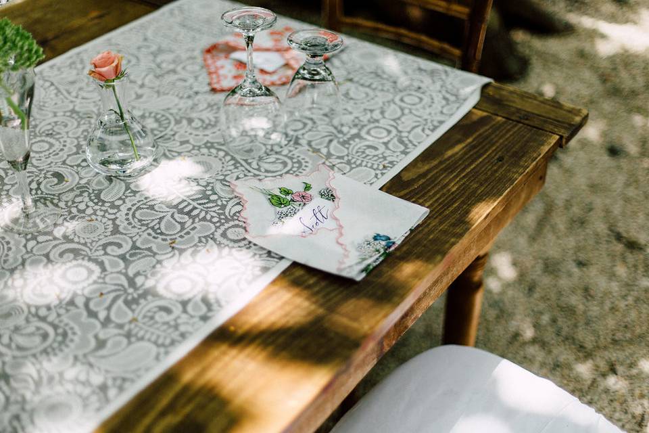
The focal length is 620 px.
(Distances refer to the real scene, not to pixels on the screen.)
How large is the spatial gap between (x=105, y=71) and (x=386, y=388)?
0.66 meters

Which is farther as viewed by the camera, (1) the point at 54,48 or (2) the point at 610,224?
(2) the point at 610,224

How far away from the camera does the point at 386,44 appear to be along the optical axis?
3.29 meters

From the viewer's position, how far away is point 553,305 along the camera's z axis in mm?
1899

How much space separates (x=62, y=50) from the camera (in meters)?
1.42

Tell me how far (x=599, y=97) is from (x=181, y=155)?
7.55ft

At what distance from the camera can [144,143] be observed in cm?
106

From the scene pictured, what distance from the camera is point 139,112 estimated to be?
121 centimetres

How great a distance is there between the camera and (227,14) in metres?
1.05

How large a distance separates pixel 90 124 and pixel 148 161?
20 centimetres

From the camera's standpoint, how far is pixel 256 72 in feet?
4.35

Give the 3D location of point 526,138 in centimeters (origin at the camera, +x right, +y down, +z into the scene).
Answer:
(37, -14, 114)

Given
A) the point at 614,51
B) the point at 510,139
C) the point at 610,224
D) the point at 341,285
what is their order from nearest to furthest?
the point at 341,285
the point at 510,139
the point at 610,224
the point at 614,51

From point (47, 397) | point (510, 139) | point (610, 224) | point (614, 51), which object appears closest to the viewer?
point (47, 397)

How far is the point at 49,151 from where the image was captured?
1104 millimetres

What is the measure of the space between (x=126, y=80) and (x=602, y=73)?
2591 mm

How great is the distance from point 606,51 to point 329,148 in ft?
8.26

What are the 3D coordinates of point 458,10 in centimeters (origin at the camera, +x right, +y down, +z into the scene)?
(32, -50, 149)

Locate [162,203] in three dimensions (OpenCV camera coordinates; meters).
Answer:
(-0.26, -0.02, 0.99)

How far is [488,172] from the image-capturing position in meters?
1.05

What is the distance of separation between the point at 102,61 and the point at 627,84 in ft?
8.63

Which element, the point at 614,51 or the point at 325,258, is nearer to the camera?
the point at 325,258

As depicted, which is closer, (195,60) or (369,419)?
(369,419)
